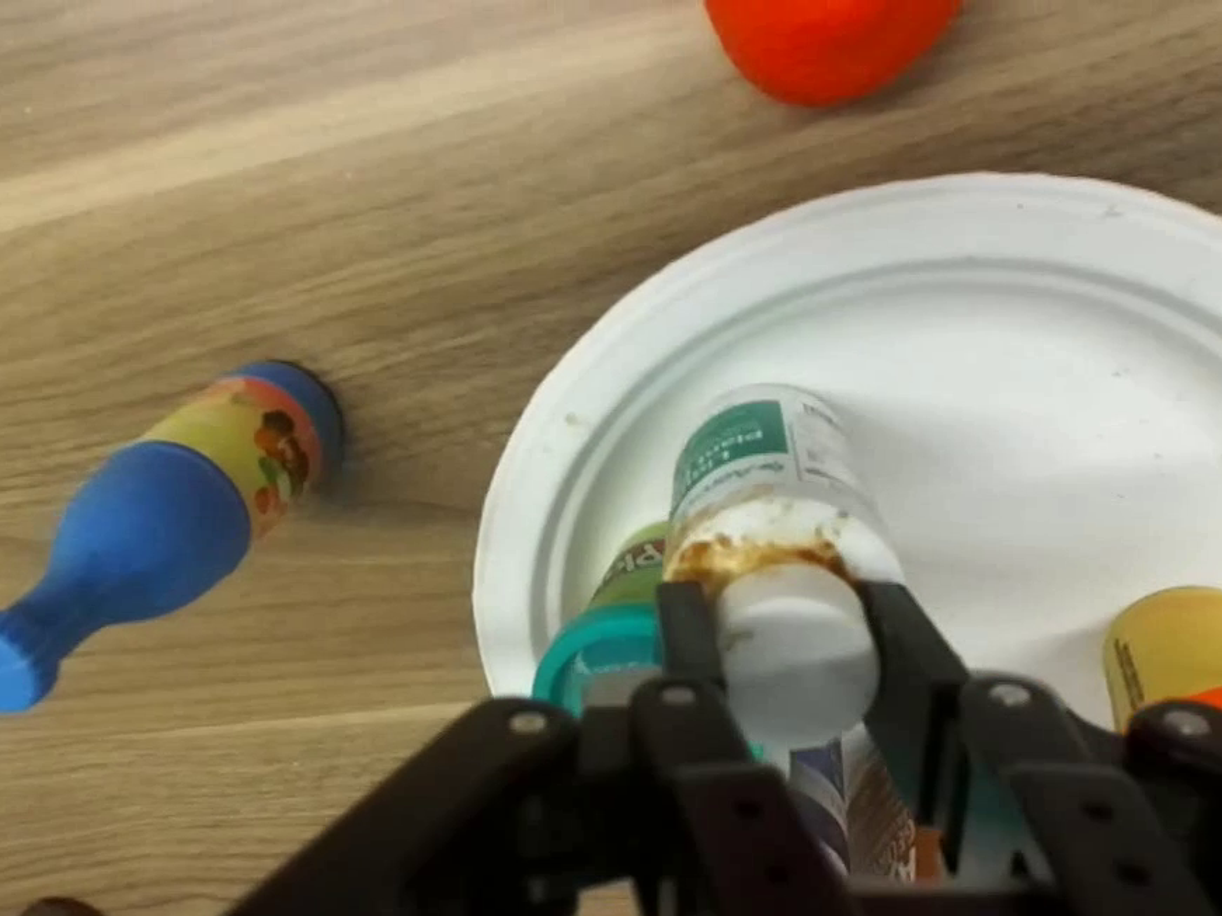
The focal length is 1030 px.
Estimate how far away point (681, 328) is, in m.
0.212
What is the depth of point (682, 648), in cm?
14.2
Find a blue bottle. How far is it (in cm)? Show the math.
Pixel: (152, 523)
Opposite edges: (93, 473), (190, 602)
Span in pixels = sqrt((190 - 93)**2 + (602 - 473)**2) = 161 px
Real span ~ 3.2 cm
Distance from the camera = focal length * real span / span in pixels = 1030 * 3.2 / 161 = 20.5 cm
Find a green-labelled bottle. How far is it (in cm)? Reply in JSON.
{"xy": [740, 448], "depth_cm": 19.7}
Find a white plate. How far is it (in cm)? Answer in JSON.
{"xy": [1044, 406], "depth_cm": 22.6}
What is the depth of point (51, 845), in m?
0.361
